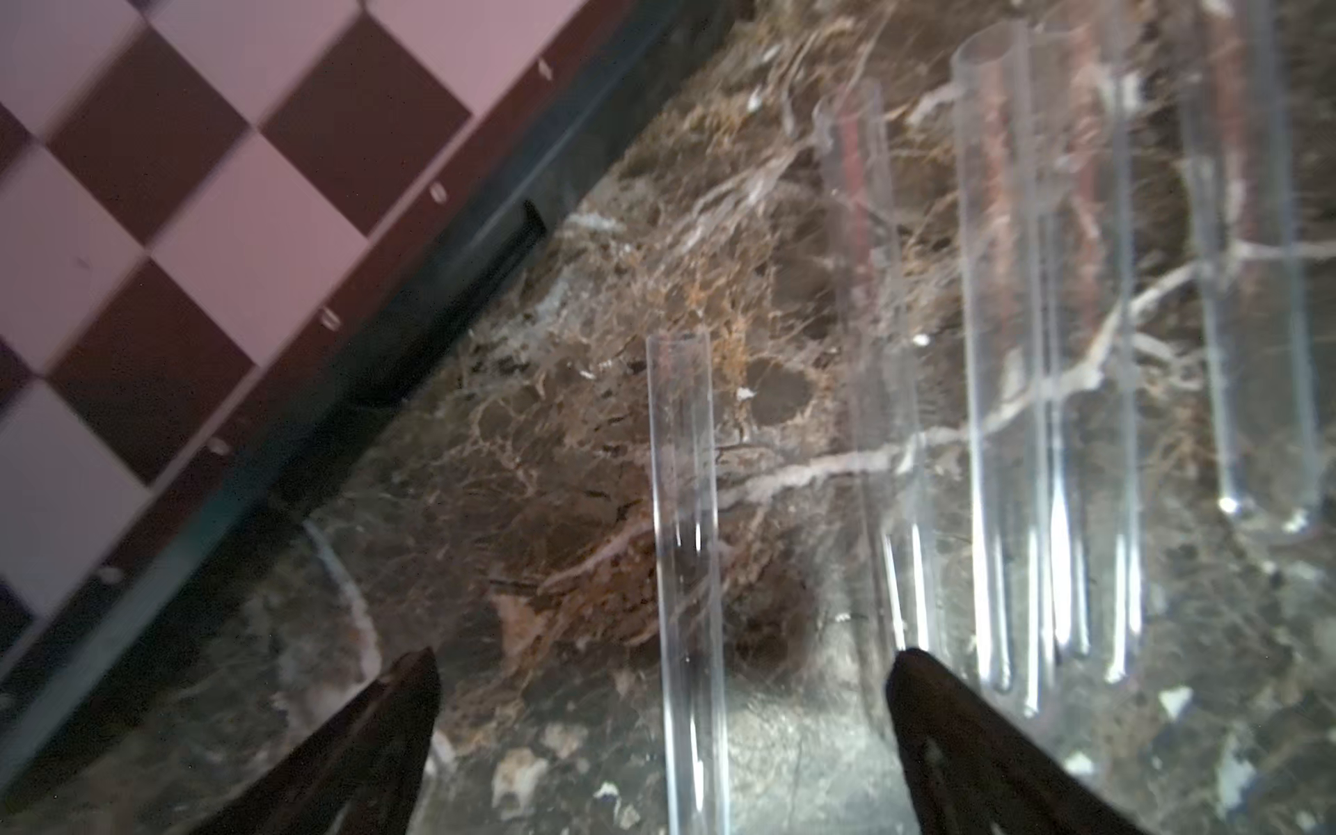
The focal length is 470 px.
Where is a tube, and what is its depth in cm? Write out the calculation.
Position in the image: (675, 352)
Edge pixels: (658, 584), (720, 582)
Apparent size = sqrt((720 - 658)**2 + (584 - 582)**2) = 62 px
Physical size ~ 1.6 cm
Depth = focal length * physical size / apparent size = 470 * 1.6 / 62 = 12.1 cm
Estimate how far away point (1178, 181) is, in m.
0.118
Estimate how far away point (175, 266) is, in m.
0.093
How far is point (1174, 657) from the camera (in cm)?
11.5
